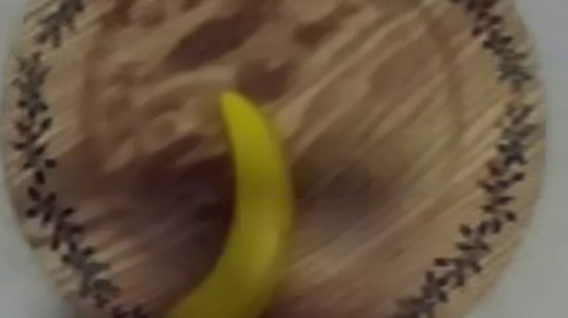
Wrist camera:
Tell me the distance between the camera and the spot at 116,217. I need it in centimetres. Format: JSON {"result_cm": 41.1}
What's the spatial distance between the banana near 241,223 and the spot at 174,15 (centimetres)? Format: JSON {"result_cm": 13.5}
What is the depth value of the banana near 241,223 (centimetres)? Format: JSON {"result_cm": 38.0}
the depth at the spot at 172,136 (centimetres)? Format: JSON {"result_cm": 42.6}
